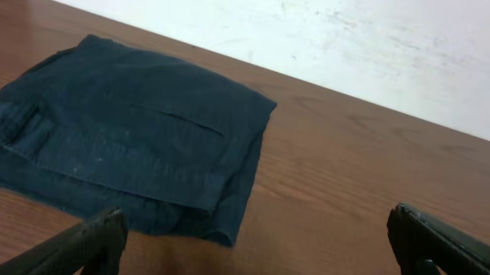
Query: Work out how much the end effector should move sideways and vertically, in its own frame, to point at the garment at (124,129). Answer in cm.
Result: The alignment correction needed for the garment at (124,129) in the end effector's frame is 13.1 cm left and 5.5 cm down.
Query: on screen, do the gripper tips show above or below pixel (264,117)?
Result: The gripper tips appear below pixel (264,117) in the picture.
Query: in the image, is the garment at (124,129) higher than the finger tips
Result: Yes.
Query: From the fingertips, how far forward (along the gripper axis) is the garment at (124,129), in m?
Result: Counting only the direction the gripper points, the garment at (124,129) is ahead of the jaw tips by 0.169 m.
